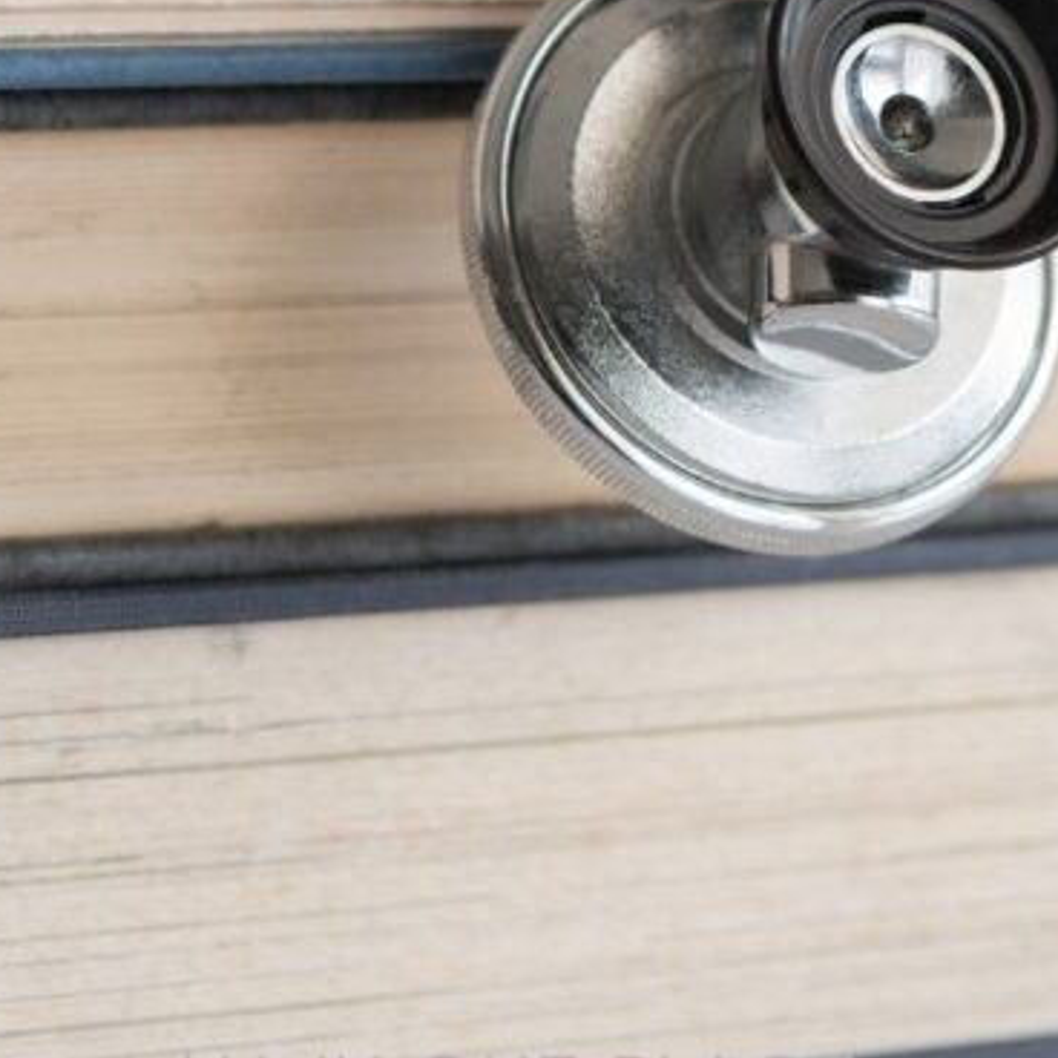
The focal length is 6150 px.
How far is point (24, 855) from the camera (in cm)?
52.2
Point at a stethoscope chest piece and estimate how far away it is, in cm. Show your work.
Position in the image: (737, 274)
Edge pixels: (524, 33), (947, 510)
Size in pixels = √((947 - 524)² + (510 - 33)²) = 638 px
True size ≈ 5.3 cm
Depth = focal length · true size / size in pixels = 6150 · 5.3 / 638 = 51.1 cm
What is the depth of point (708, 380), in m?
0.504
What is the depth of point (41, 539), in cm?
52.1
